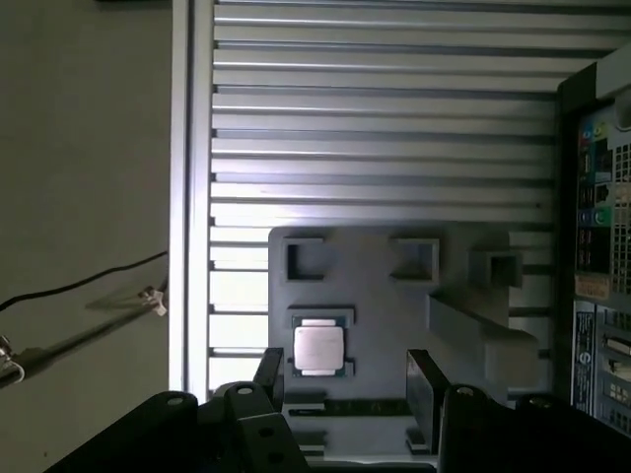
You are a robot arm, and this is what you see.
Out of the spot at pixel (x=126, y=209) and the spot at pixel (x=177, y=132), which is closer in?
spot at pixel (x=177, y=132)
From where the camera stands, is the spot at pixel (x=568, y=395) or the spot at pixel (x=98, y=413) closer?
spot at pixel (x=568, y=395)
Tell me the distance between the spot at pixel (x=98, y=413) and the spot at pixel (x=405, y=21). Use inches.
52.7
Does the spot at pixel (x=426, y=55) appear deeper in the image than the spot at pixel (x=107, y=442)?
yes
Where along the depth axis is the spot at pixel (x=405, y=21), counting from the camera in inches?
13.8
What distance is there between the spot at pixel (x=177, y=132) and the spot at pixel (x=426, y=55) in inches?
9.3
